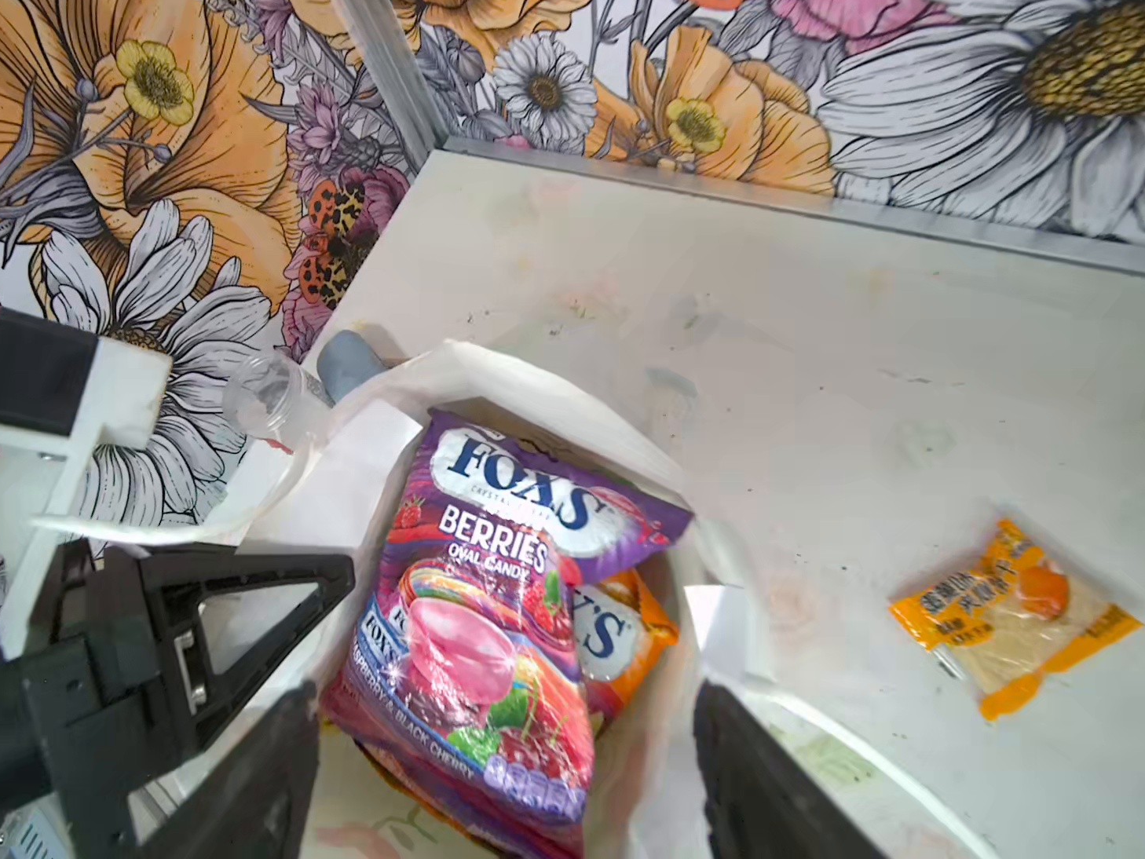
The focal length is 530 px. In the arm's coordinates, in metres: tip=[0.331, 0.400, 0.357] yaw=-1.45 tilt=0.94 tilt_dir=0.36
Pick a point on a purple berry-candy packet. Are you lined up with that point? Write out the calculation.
Purple berry-candy packet: pixel (481, 618)
Going straight down, the gripper lands at: (617, 692)
Offset right in the picture ≈ -0.046 m
Offset up in the picture ≈ 0.028 m
Picture right, in the arm's axes = (cos(yaw), sin(yaw)) = (cos(-1.45), sin(-1.45)) = (0.121, -0.993)
Picture up, in the arm's axes = (-sin(yaw), cos(yaw)) = (0.993, 0.121)
Move = offset right × picture right + offset up × picture up = -0.046 × (0.121, -0.993) + 0.028 × (0.993, 0.121) = (0.022, 0.049) m
Target = tip + move = (0.331, 0.400) + (0.022, 0.049) = (0.353, 0.449) m
Length of the move = √(0.022² + 0.049²) = 0.054 m
Lined up (within 0.02 m)? 0.054 ≥ 0.02, so no
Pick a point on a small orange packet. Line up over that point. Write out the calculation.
Small orange packet: pixel (1014, 618)
Going straight down, the gripper lands at: (617, 692)
Offset right in the picture ≈ 0.230 m
Offset up in the picture ≈ 0.035 m
Picture right, in the arm's axes = (cos(yaw), sin(yaw)) = (cos(-1.45), sin(-1.45)) = (0.121, -0.993)
Picture up, in the arm's axes = (-sin(yaw), cos(yaw)) = (0.993, 0.121)
Move = offset right × picture right + offset up × picture up = 0.230 × (0.121, -0.993) + 0.035 × (0.993, 0.121) = (0.063, -0.224) m
Target = tip + move = (0.331, 0.400) + (0.063, -0.224) = (0.394, 0.176) m
Length of the move = √(0.063² + (-0.224)²) = 0.233 m
Lined up before the move (within 0.02 m)? 0.233 ≥ 0.02, so no
